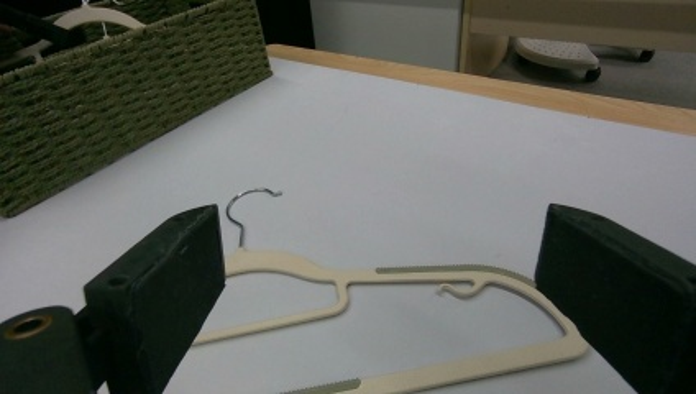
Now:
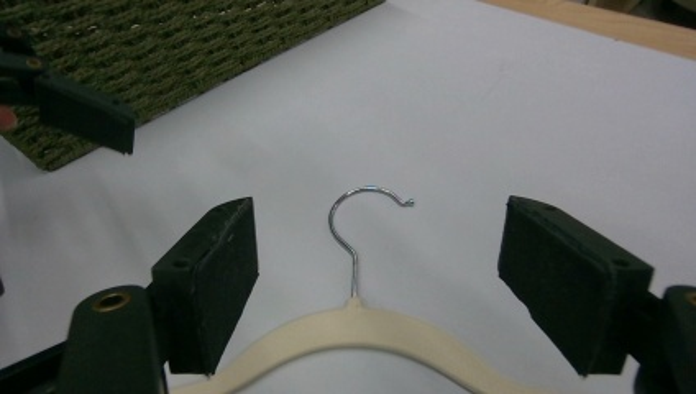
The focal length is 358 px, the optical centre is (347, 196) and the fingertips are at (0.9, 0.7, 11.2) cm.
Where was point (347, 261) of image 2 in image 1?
[237, 231]
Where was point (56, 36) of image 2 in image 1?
[20, 117]
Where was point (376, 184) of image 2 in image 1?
[258, 186]
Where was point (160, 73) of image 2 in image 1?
[99, 137]
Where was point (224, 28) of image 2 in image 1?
[147, 103]
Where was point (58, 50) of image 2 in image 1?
[21, 125]
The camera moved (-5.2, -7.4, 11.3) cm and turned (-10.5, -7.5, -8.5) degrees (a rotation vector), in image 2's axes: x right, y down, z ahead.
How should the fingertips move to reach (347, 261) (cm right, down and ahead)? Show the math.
Match in image 1: (237, 231)
Lens distortion: small
Without the rotation = (237, 231) rotated by (10.5, 7.5, 8.5) degrees = (287, 153)
Parallax in y = 153 - 261 = -108 px
Pixels from centre = 153 - 196 = -43 px
Depth = (focal length · move down - pixels from centre · move ahead) / parallax = (358 · (-7.4) - (-43) · 11.3) / (-108) = (-2649.2 - (-485.9)) / (-108) = -2163.3 / (-108) = 20.0 cm
Right of the camera = (x - centre x) · depth / focal length = (347 - 347) · 20.0 / 358 = 0.0 cm
Down from the camera = (y - centre y) · depth / focal length = (261 - 196) · 20.0 / 358 = 3.6 cm
From the fingertips = (right, down, depth) - fingertips = (0.0, 3.6, 20.0) - (0.9, 0.7, 11.2) = (-0.9, 2.9, 8.8) cm
Between the fingers? no
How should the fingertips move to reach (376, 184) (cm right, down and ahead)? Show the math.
Match in image 1: (258, 186)
Lens distortion: small
Without the rotation = (258, 186) rotated by (10.5, 7.5, 8.5) degrees = (312, 111)
Parallax in y = 111 - 184 = -73 px
Pixels from centre = 111 - 196 = -85 px
Depth = (focal length · move down - pixels from centre · move ahead) / parallax = (358 · (-7.4) - (-85) · 11.3) / (-73) = (-2649.2 - (-960.5)) / (-73) = -1688.7 / (-73) = 23.1 cm
Right of the camera = (x - centre x) · depth / focal length = (376 - 347) · 23.1 / 358 = 1.9 cm
Down from the camera = (y - centre y) · depth / focal length = (184 - 196) · 23.1 / 358 = -0.8 cm
From the fingertips = (right, down, depth) - fingertips = (1.9, -0.8, 23.1) - (0.9, 0.7, 11.2) = (1.0, -1.5, 11.9) cm
Between the fingers? no
